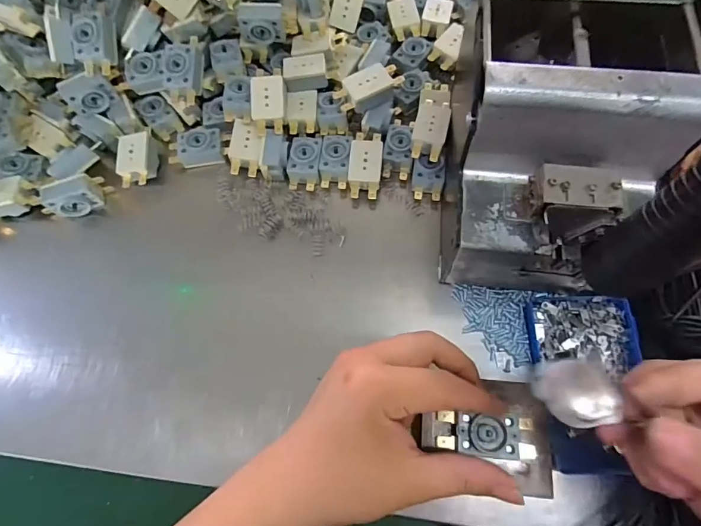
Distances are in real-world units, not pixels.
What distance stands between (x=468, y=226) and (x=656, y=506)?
19.0 cm

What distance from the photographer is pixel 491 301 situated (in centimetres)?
30.9

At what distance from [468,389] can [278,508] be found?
119 mm

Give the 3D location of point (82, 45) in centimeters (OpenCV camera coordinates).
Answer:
(-22.2, -18.2, 34.7)

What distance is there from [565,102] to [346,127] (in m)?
0.203

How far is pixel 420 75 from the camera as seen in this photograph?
374 millimetres

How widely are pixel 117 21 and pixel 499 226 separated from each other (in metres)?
0.375

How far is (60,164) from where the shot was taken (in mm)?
361

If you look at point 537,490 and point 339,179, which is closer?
point 537,490

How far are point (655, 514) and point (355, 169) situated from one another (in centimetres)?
29.8

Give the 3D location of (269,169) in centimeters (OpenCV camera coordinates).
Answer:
(-6.8, -7.9, 34.6)

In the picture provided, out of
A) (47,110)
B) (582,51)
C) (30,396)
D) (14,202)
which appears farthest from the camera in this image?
(47,110)

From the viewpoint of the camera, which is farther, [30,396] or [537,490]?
[30,396]

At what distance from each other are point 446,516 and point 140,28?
451 mm

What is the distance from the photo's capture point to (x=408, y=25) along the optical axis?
393 mm

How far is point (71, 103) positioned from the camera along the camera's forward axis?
365 mm

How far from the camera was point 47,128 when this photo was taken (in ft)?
1.255

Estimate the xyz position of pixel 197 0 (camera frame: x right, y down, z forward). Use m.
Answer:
(-0.131, -0.227, 0.352)

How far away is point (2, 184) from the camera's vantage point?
1.191ft

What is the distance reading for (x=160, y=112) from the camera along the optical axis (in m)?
0.383

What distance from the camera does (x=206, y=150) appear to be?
1.212ft

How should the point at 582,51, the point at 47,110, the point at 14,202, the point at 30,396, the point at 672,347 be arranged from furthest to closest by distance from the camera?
the point at 47,110 → the point at 14,202 → the point at 30,396 → the point at 672,347 → the point at 582,51

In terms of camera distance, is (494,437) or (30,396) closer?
(494,437)
